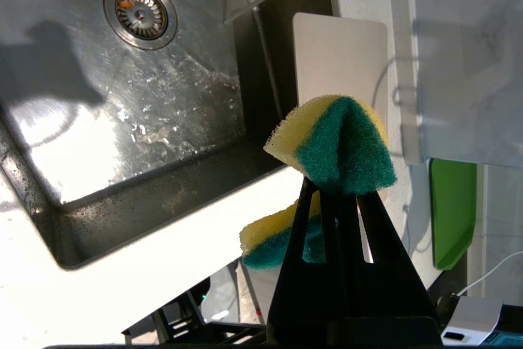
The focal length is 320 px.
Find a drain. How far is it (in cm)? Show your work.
Position in the image: (142, 18)
Endpoints: (110, 24), (176, 24)
Size in pixels = 176 − 110 = 66 px
Physical size ≈ 10.6 cm
Distance from the camera = focal length × physical size ÷ size in pixels = 320 × 10.6 ÷ 66 = 51.4 cm
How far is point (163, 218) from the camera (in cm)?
42.6
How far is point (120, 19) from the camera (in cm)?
51.4
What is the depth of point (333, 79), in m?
0.540
